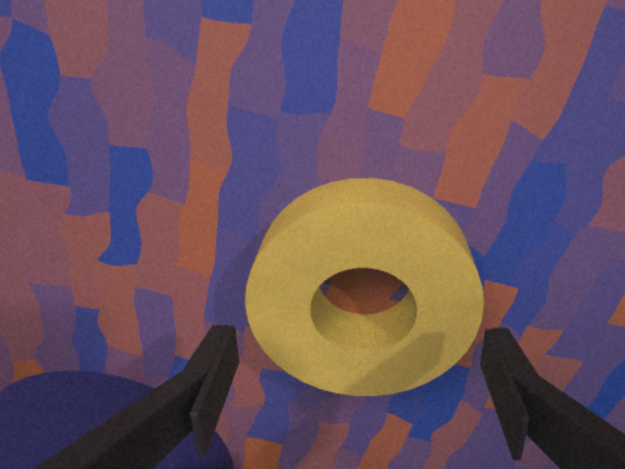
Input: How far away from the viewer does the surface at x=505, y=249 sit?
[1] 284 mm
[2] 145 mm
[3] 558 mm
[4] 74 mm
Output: 2
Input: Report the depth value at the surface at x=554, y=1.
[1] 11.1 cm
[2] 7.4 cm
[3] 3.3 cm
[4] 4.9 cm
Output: 1
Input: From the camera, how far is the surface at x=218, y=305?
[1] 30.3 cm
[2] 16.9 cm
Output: 2
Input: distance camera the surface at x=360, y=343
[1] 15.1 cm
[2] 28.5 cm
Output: 1
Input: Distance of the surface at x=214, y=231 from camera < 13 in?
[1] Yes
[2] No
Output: 1
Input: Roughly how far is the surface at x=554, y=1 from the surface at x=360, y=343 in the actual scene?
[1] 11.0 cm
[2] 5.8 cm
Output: 1
